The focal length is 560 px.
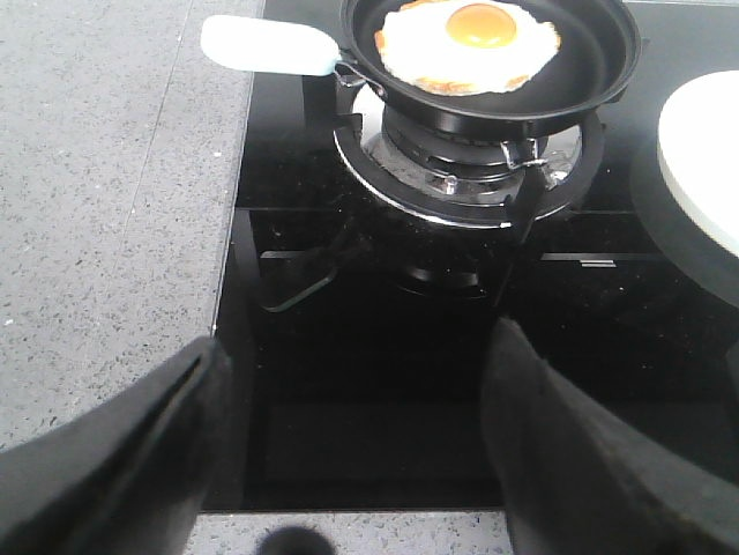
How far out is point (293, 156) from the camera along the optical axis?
0.371 meters

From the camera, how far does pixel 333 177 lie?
14.19 inches

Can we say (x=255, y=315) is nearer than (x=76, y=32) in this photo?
Yes

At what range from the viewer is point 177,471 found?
91mm

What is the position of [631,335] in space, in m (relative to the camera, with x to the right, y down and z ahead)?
(0.137, 0.044, 0.299)

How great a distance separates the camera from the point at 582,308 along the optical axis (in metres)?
0.308

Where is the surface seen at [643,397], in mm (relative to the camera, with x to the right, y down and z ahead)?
(133, 71, 279)

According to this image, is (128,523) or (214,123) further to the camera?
(214,123)

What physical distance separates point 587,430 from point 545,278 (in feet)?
0.818

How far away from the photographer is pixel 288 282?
0.312 metres

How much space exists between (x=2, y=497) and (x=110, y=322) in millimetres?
252

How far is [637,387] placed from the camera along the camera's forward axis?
28.2cm

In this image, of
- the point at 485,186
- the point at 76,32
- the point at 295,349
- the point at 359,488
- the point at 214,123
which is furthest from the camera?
the point at 76,32

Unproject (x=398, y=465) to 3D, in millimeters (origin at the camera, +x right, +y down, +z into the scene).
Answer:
(13, 96, 255)

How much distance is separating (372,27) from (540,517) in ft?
0.985

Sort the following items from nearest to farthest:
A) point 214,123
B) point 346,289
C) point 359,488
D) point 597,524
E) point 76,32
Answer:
point 597,524
point 359,488
point 346,289
point 214,123
point 76,32

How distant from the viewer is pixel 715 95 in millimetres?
397

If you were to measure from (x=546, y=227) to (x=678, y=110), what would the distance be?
134mm

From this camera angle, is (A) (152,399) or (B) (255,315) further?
(B) (255,315)

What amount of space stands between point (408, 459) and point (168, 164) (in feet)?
0.776

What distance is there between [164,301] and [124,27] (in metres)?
0.267

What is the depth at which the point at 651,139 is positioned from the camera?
0.396m

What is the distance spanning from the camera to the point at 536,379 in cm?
9.6
